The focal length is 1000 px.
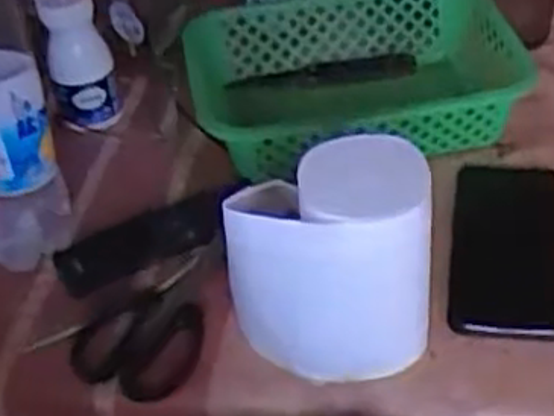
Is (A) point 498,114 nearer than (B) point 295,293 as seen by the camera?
No

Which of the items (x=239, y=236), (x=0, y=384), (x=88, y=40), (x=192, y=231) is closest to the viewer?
(x=239, y=236)

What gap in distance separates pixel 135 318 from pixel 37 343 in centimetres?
6.0

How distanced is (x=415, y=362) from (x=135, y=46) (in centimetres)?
38.6

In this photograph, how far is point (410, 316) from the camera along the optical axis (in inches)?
22.15

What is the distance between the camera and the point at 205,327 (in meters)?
0.63

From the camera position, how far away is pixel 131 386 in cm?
60.6

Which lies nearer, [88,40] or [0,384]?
[0,384]

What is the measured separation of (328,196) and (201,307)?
0.15 metres

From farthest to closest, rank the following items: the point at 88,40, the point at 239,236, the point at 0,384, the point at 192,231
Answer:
1. the point at 88,40
2. the point at 192,231
3. the point at 0,384
4. the point at 239,236

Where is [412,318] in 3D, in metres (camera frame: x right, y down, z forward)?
(0.077, 0.063, 0.565)

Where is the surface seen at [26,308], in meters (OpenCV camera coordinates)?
(-0.156, 0.063, 0.649)

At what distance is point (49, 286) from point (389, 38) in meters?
0.36

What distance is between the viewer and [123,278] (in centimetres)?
66.2

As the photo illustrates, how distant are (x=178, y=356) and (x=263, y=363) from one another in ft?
0.17

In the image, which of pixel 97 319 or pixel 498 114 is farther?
pixel 498 114

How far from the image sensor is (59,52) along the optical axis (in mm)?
765

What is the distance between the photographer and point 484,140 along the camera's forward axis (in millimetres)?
741

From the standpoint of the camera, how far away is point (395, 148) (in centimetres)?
55.7

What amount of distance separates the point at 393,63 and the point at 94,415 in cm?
39.2

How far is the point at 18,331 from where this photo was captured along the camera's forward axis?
0.64 meters

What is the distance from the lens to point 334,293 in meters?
0.55

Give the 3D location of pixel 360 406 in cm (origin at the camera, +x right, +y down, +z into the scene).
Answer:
(4.9, 11.6, 58.3)
